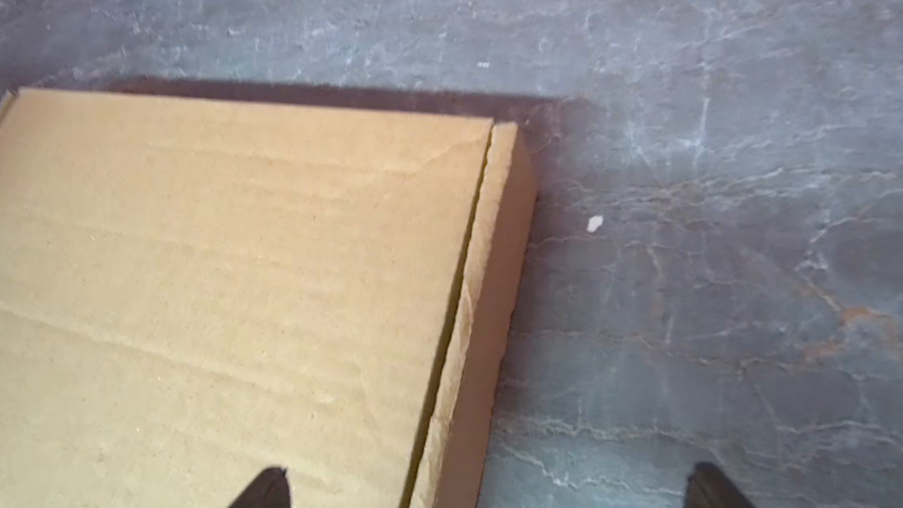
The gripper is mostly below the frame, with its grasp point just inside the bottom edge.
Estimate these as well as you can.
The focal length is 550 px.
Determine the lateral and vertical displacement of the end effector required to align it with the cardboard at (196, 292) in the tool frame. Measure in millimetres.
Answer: 104 mm to the left; 40 mm down
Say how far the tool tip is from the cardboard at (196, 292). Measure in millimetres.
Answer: roughly 156 mm
